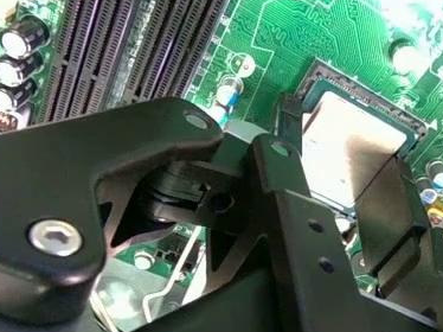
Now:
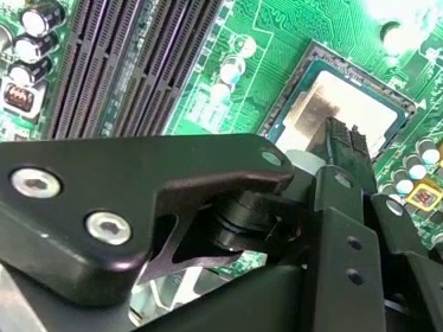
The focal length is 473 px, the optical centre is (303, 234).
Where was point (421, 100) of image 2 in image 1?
[432, 120]
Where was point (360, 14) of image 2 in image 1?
[367, 31]
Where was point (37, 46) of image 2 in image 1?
[18, 69]
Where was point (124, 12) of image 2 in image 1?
[113, 31]
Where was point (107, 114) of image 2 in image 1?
hidden
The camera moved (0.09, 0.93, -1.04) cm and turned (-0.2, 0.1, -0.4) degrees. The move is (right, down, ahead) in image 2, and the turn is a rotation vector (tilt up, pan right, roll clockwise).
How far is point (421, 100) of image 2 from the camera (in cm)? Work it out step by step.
In image 1: (432, 120)
Lens distortion: small
With the camera's turn undone = (432, 120) rotated by (0.2, -0.1, 0.4) degrees = (432, 119)
Disparity in y = 119 - 100 = 19 px
Pixels from centre = 119 - 234 = -115 px
Depth = (focal length * move down - pixels from centre * move ahead) / disparity = (473 * 0.93 - (-115) * (-1.04)) / 19 = (439.89 - 119.6) / 19 = 320.29 / 19 = 16.9 cm
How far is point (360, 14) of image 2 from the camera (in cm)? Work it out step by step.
In image 1: (367, 31)
Lens distortion: small
With the camera's turn undone = (367, 31) rotated by (0.2, -0.1, 0.4) degrees = (368, 30)
Disparity in y = 30 - 14 = 16 px
Pixels from centre = 30 - 234 = -204 px
Depth = (focal length * move down - pixels from centre * move ahead) / disparity = (473 * 0.93 - (-204) * (-1.04)) / 16 = (439.89 - 212.16) / 16 = 227.73 / 16 = 14.2 cm
